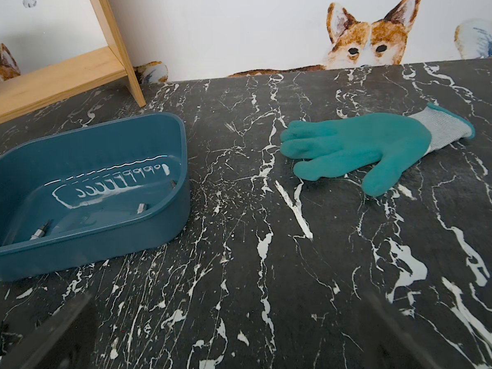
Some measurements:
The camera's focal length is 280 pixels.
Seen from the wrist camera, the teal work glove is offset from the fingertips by 154 millimetres right.
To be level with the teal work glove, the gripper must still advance 236 millimetres.
